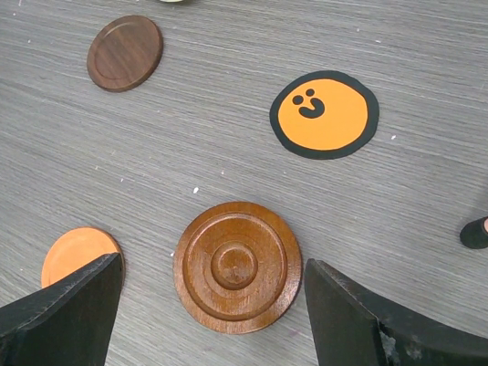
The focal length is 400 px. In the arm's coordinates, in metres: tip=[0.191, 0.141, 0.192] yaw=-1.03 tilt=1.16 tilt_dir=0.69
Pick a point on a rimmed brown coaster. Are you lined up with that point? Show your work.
Rimmed brown coaster: pixel (238, 253)
Going straight down, the gripper lands at: (284, 296)
Error right in the picture ≈ -0.038 m
Error up in the picture ≈ 0.037 m
Picture right, in the arm's axes = (cos(yaw), sin(yaw)) = (cos(-1.03), sin(-1.03)) = (0.515, -0.857)
Picture up, in the arm's axes = (-sin(yaw), cos(yaw)) = (0.857, 0.515)
Move = error right × picture right + error up × picture up = -0.038 × (0.515, -0.857) + 0.037 × (0.857, 0.515) = (0.012, 0.052) m
Target = tip + move = (0.191, 0.141) + (0.012, 0.052) = (0.203, 0.193) m
Distance to move = √(0.012² + 0.052²) = 0.053 m
Lined up (within 0.02 m)? 0.053 ≥ 0.02, so no
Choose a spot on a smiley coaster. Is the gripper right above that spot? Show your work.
Smiley coaster: pixel (324, 113)
Going straight down, the gripper lands at: (284, 296)
Error right in the picture ≈ 0.040 m
Error up in the picture ≈ 0.154 m
Picture right, in the arm's axes = (cos(yaw), sin(yaw)) = (cos(-1.03), sin(-1.03)) = (0.515, -0.857)
Picture up, in the arm's axes = (-sin(yaw), cos(yaw)) = (0.857, 0.515)
Move = error right × picture right + error up × picture up = 0.040 × (0.515, -0.857) + 0.154 × (0.857, 0.515) = (0.153, 0.045) m
Target = tip + move = (0.191, 0.141) + (0.153, 0.045) = (0.344, 0.186) m
Distance to move = √(0.153² + 0.045²) = 0.159 m
Lined up (within 0.02 m)? 0.159 ≥ 0.02, so no
